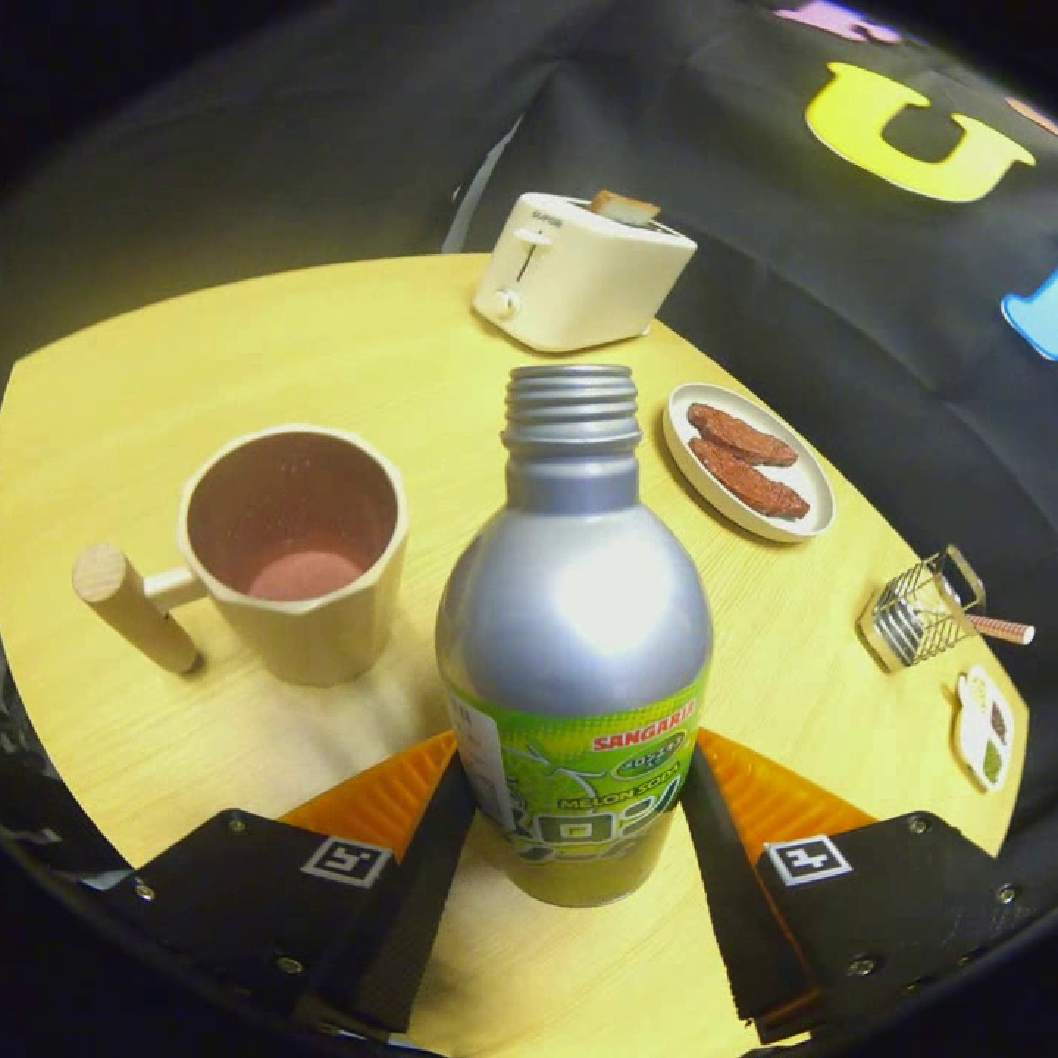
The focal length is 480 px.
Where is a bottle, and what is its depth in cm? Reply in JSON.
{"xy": [576, 634], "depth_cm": 8.2}
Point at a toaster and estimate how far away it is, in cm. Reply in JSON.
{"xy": [579, 269], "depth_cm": 33.7}
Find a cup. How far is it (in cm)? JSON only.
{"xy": [296, 553], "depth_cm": 19.5}
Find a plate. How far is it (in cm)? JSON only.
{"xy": [747, 463], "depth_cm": 40.0}
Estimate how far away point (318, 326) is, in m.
0.370
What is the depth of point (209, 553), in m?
0.128
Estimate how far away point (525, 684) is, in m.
0.082
